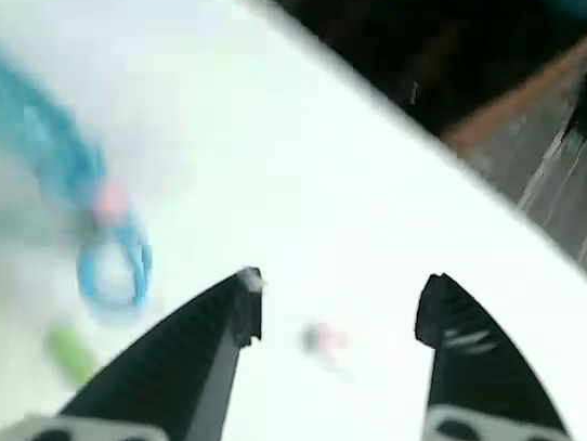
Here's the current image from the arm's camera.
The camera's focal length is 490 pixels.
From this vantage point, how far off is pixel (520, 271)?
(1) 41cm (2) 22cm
1

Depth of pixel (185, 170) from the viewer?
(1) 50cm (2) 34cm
2

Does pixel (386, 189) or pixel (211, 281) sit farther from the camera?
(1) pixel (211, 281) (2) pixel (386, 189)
2

